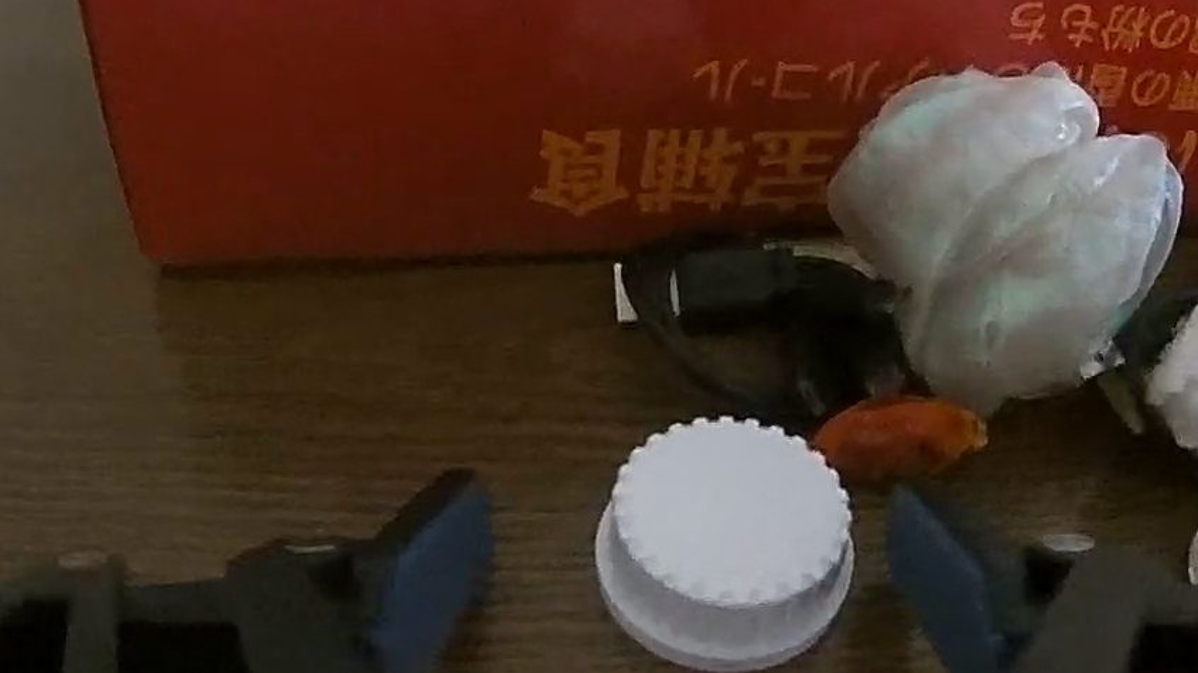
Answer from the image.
Next, the distance between the white cap at pixel (720, 550) and the cardboard box at pixel (391, 103). Answer in a sentence.
The 3D distance between the white cap at pixel (720, 550) and the cardboard box at pixel (391, 103) comes to 102 millimeters.
Before the grasp: does the white cap at pixel (720, 550) fit within a 20 millimeters grip aperture? (yes/no)
No
Which has the larger distance to the camera, the white cap at pixel (720, 550) or the cardboard box at pixel (391, 103)? Answer in a sentence.
Between the white cap at pixel (720, 550) and the cardboard box at pixel (391, 103), the more distant from the lens is the cardboard box.
